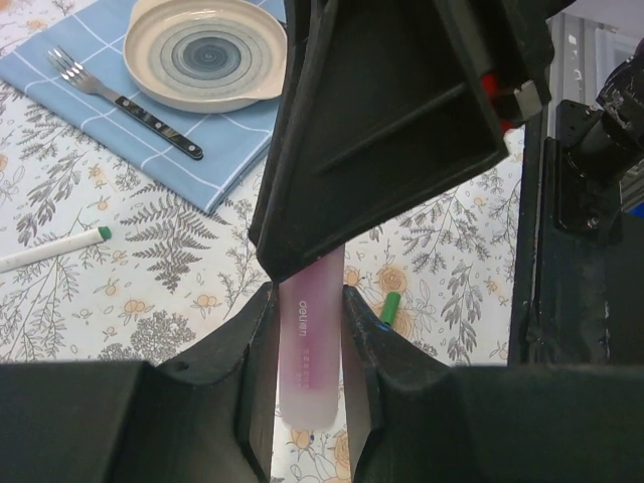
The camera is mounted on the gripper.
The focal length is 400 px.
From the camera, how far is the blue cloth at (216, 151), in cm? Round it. 41 centimeters
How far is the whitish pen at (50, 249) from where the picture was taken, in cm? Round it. 34 centimeters
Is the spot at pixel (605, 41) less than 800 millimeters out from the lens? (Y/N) Y
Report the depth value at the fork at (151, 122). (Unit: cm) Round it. 41 centimeters
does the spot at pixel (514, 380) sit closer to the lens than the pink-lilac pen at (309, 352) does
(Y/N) Y
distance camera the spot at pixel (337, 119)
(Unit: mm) 114 millimeters
